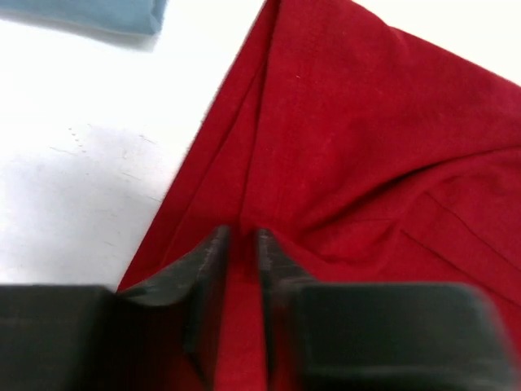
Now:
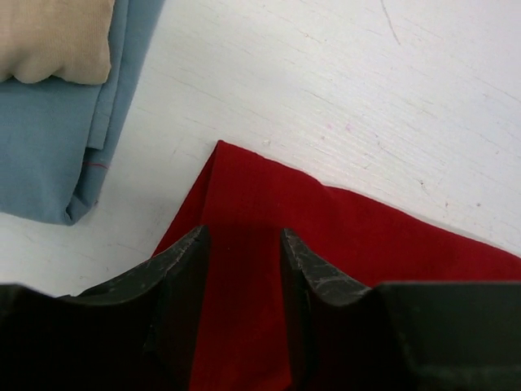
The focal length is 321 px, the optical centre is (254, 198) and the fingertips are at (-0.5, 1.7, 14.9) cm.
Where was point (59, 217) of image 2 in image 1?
[145, 22]
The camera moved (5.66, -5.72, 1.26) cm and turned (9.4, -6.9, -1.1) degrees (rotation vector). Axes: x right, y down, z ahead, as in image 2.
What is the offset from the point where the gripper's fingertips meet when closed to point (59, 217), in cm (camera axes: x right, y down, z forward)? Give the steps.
In image 1: (145, 22)
Lens distortion: small
With the camera's turn undone = (145, 22) rotated by (-9.4, 6.9, 1.1) degrees = (195, 88)
Parallax in x = 195 − 59 = 136 px
Pixels from centre = 195 − 254 = -59 px
Depth = (focal length × move right − pixels from centre × move ahead) / parallax = (321 × 5.66 − (-59) × 1.26) / 136 = (1816.86 − (-74.34)) / 136 = 1891.2 / 136 = 13.9 cm
Right of the camera = (x − centre x) × depth / focal length = (59 − 254) × 13.9 / 321 = -8.4 cm
Down from the camera = (y − centre y) × depth / focal length = (217 − 198) × 13.9 / 321 = 0.8 cm
Offset = (right, down, depth) − fingertips = (-8.4, 0.8, 13.9) − (-0.5, 1.7, 14.9) = (-7.9, -0.9, -1.0) cm
If I closed now, would that point be between the fingertips? no
